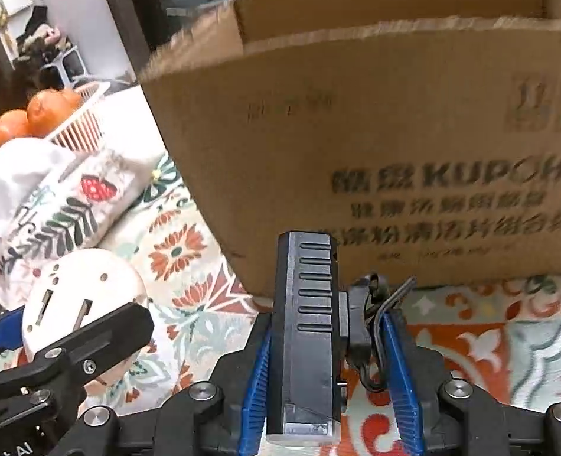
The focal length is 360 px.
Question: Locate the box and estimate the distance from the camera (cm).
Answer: (410, 152), 12.9 cm

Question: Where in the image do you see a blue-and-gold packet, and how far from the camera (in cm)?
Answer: I can't spot any blue-and-gold packet.

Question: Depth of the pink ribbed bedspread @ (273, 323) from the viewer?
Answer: I don't see the pink ribbed bedspread anywhere in the frame.

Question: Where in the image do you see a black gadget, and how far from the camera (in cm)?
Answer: (304, 334), 9.9 cm

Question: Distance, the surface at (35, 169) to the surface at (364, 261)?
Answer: 30.7 cm or so.

